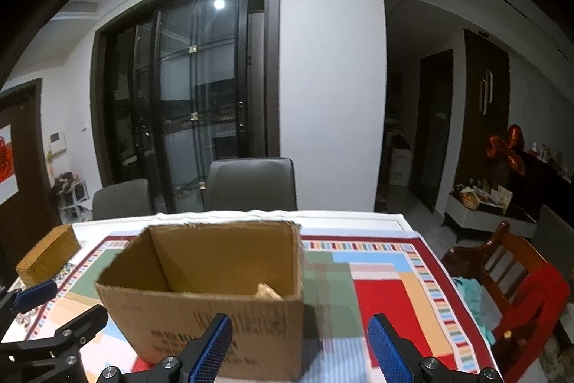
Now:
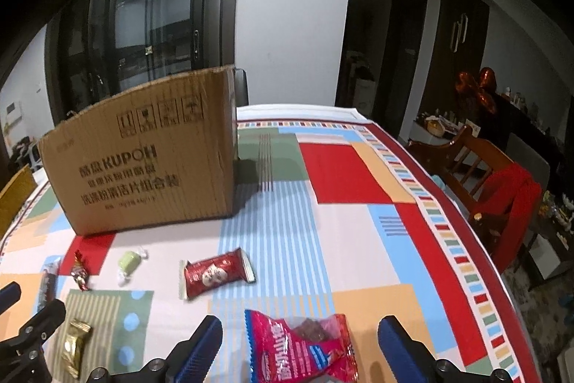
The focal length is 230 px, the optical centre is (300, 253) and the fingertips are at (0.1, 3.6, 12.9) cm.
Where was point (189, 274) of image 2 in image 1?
out of view
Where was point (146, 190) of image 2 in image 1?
[224, 361]
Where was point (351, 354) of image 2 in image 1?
out of view
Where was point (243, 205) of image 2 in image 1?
[307, 368]
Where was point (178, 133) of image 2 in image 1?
[260, 339]
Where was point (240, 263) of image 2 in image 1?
out of view
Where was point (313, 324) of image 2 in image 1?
out of view
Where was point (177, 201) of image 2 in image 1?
[252, 370]
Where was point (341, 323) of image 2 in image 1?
out of view
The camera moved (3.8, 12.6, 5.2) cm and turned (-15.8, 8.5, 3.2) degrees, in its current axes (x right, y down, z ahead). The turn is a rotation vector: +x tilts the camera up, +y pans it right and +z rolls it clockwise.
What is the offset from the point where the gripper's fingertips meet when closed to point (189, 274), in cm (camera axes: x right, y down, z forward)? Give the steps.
Match in image 1: out of view, so can't triangulate
Depth ~ 17.3 cm
Right of the camera ~ -9.1 cm
Down from the camera ~ 1.7 cm
Offset = (right, down, depth) - fingertips = (-9.1, 1.7, 17.3) - (0.1, 3.6, 12.9) = (-9.2, -1.9, 4.4) cm
Is that point where the fingertips would close? no
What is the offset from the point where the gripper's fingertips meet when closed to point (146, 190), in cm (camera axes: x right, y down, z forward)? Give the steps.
Match in image 1: (224, 361)
Lens distortion: too large to triangulate
Depth ~ 18.6 cm
Right of the camera ~ -15.3 cm
Down from the camera ~ -6.2 cm
Offset = (right, down, depth) - fingertips = (-15.3, -6.2, 18.6) - (0.1, 3.6, 12.9) = (-15.4, -9.8, 5.7) cm
Is that point where the fingertips would close? no
